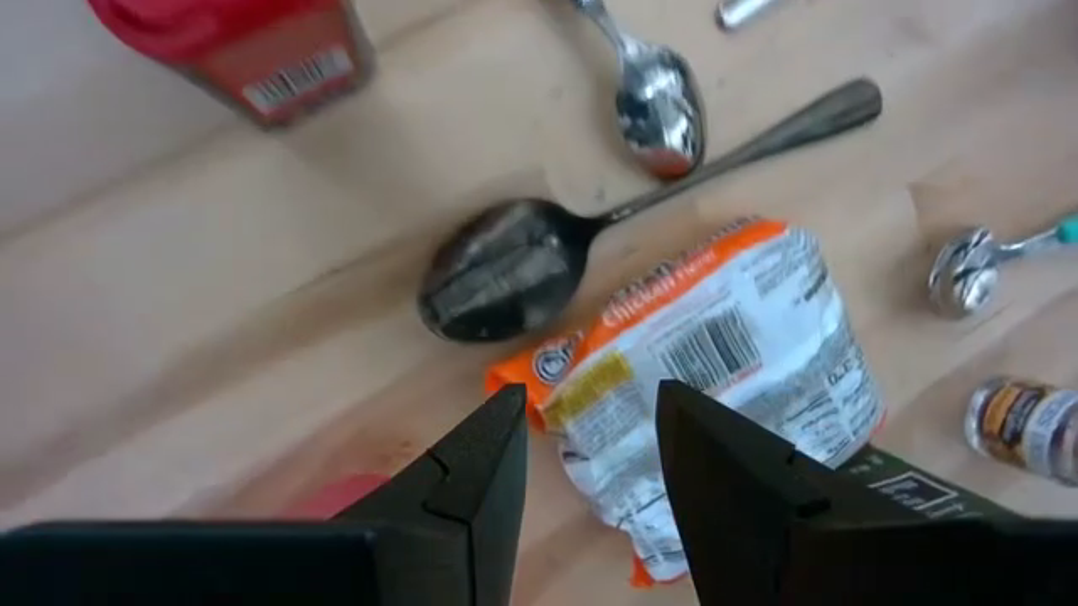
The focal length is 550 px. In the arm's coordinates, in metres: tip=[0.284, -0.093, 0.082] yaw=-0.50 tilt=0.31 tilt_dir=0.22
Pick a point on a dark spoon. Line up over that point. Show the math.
Dark spoon: at (506, 276)
Where the gripper would land: (521, 332)
Gap right in the picture: about -0.006 m
Gap up in the picture: about 0.019 m
Picture right, in the arm's axes = (cos(yaw), sin(yaw)) = (cos(-0.50), sin(-0.50)) = (0.878, -0.479)
Picture up, in the arm's axes = (-sin(yaw), cos(yaw)) = (0.479, 0.878)
Move = gap right * picture right + gap up * picture up = -0.006 * (0.878, -0.479) + 0.019 * (0.479, 0.878) = (0.004, 0.020) m
New position = tip + move = (0.284, -0.093) + (0.004, 0.020) = (0.288, -0.073) m
Length of the move = sqrt(0.004^2 + 0.020^2) = 0.02040 m
Lined up before the move (within 0.02 m)? 0.02040 >= 0.02, so no
